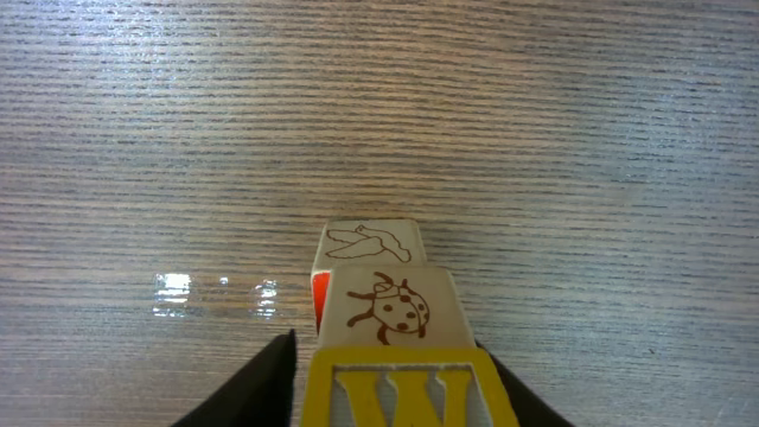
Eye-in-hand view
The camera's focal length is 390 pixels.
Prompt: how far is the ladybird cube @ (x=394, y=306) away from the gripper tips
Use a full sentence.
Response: The ladybird cube @ (x=394, y=306) is located 0.024 m from the end effector's fingertips.

